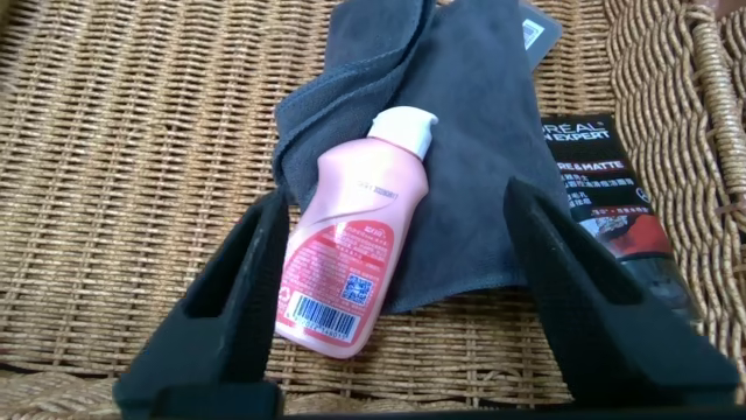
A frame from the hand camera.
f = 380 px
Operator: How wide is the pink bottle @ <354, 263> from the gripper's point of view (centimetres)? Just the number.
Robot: 5
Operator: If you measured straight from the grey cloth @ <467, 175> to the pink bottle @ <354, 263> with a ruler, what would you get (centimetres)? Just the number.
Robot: 7
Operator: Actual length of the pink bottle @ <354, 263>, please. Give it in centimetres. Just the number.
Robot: 11
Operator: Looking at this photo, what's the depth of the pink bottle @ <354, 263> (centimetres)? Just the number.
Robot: 16
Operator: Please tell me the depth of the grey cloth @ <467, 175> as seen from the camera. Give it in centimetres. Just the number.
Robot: 18
